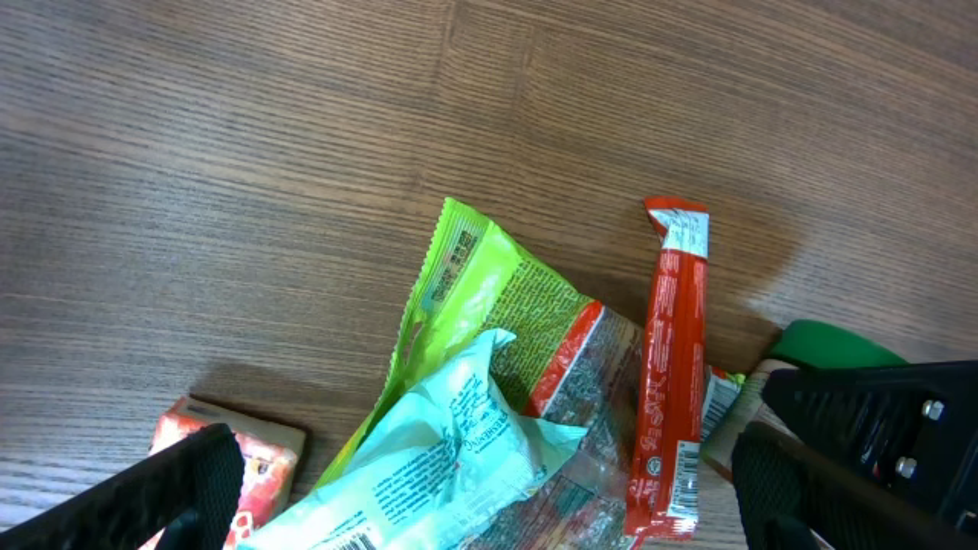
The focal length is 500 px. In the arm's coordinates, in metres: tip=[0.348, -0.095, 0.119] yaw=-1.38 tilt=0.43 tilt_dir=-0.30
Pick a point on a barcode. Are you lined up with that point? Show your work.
Barcode: at (683, 497)
Going straight down, the gripper lands at: (429, 333)
Error right in the picture ≈ 0.105 m
Error up in the picture ≈ -0.068 m
Picture right, in the arm's axes = (cos(yaw), sin(yaw)) = (cos(-1.38), sin(-1.38)) = (0.190, -0.982)
Picture up, in the arm's axes = (-sin(yaw), cos(yaw)) = (0.982, 0.190)
Move = error right × picture right + error up × picture up = 0.105 × (0.190, -0.982) + (-0.068) × (0.982, 0.190) = (-0.047, -0.116) m
Goal = tip + move = (0.348, -0.095) + (-0.047, -0.116) = (0.301, -0.211) m
Distance to move = √((-0.047)² + (-0.116)²) = 0.125 m
Lined up (within 0.02 m)? 0.125 ≥ 0.02, so no
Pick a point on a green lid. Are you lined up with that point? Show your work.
Green lid: at (816, 344)
Going straight down, the gripper lands at: (429, 333)
Error right in the picture ≈ 0.168 m
Error up in the picture ≈ -0.005 m
Picture right, in the arm's axes = (cos(yaw), sin(yaw)) = (cos(-1.38), sin(-1.38)) = (0.190, -0.982)
Picture up, in the arm's axes = (-sin(yaw), cos(yaw)) = (0.982, 0.190)
Move = error right × picture right + error up × picture up = 0.168 × (0.190, -0.982) + (-0.005) × (0.982, 0.190) = (0.027, -0.166) m
Goal = tip + move = (0.348, -0.095) + (0.027, -0.166) = (0.375, -0.261) m
Distance to move = √(0.027² + (-0.166)²) = 0.168 m
Lined up (within 0.02 m)? 0.168 ≥ 0.02, so no
